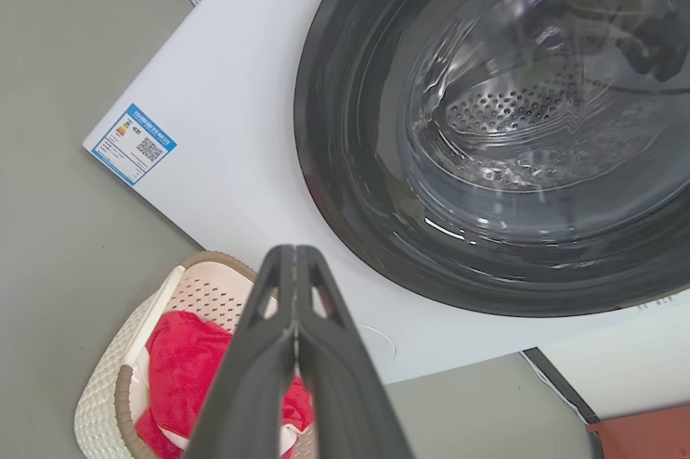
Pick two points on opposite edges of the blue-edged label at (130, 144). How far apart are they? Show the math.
Physical size: about 6.9 cm
Endpoints: (111, 127), (154, 165)
Apparent size = sqrt((154 - 111)^2 + (165 - 127)^2) = 57 px
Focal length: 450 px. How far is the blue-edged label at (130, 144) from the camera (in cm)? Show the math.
Depth = focal length * physical size / apparent size = 450 * 6.9 / 57 = 54.5 cm
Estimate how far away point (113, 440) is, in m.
0.351
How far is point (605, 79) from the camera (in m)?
0.424
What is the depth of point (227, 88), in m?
0.482
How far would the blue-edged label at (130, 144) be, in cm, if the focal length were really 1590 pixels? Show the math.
Depth = focal length * physical size / apparent size = 1590 * 6.9 / 57 = 192.5 cm
